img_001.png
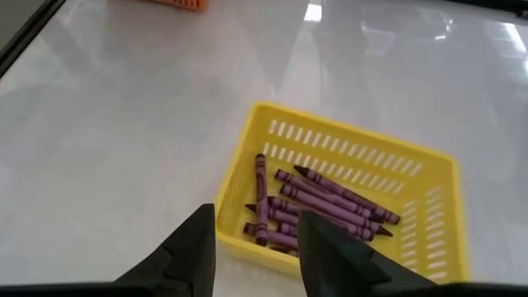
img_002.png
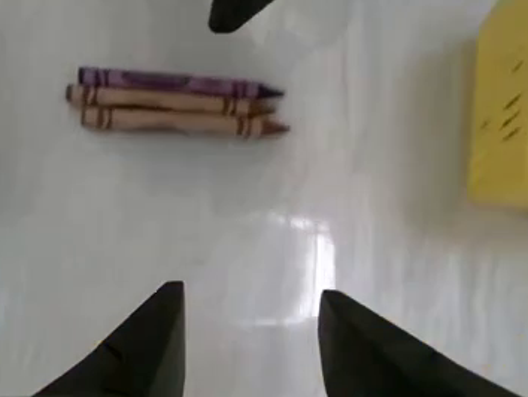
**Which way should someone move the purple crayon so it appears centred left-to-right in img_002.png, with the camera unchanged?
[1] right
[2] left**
1

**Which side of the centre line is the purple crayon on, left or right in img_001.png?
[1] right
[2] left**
1

